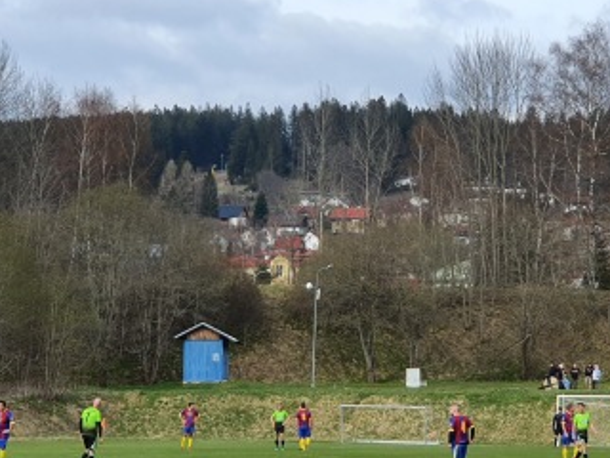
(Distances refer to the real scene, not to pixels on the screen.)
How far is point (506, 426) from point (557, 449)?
1071 centimetres

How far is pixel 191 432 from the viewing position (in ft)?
205

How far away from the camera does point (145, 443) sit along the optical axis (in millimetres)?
68546

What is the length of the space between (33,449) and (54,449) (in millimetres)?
758

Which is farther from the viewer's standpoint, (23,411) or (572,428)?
(23,411)

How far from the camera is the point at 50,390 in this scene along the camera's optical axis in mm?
80562

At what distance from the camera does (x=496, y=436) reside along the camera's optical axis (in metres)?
73.9

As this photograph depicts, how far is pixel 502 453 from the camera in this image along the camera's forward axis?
192 ft

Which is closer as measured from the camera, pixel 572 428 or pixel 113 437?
pixel 572 428

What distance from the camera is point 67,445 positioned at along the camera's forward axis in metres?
63.6

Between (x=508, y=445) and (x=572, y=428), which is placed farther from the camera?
(x=508, y=445)

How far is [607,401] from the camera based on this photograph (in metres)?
71.8

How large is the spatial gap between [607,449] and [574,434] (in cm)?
1348

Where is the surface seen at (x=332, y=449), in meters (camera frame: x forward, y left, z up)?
(61.83, -1.07, -8.52)

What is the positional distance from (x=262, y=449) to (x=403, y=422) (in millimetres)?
16576

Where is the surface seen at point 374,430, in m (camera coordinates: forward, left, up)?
(76.97, -3.35, -9.70)

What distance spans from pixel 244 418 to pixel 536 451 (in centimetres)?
2183

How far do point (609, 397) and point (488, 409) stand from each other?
7.08 metres

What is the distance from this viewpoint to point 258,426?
7895cm

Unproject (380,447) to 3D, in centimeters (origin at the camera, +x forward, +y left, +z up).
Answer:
(6423, -303, -878)

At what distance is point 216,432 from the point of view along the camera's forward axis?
78.8 m
